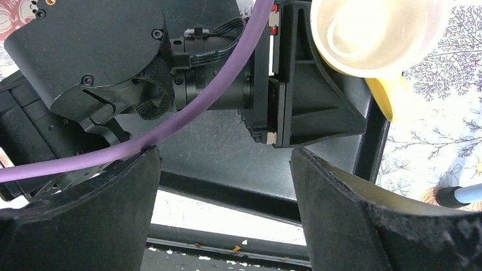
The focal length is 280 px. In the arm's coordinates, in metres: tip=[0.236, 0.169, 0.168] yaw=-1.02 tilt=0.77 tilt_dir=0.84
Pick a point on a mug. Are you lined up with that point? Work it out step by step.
Mug: at (366, 46)
Spot straight below the gripper: (267, 112)
Offset right in the picture ≈ 0.078 m
Offset up in the picture ≈ 0.058 m
Picture right, in the arm's axes = (cos(yaw), sin(yaw)) = (cos(-1.02), sin(-1.02)) = (0.523, -0.852)
Picture up, in the arm's axes = (-sin(yaw), cos(yaw)) = (0.852, 0.523)
Move = offset right * picture right + offset up * picture up = 0.078 * (0.523, -0.852) + 0.058 * (0.852, 0.523) = (0.090, -0.036) m
Goal = tip + move = (0.236, 0.169) + (0.090, -0.036) = (0.326, 0.133) m
Length of the move = sqrt(0.090^2 + (-0.036)^2) = 0.097 m
Lined up (within 0.02 m)? 0.097 >= 0.02, so no
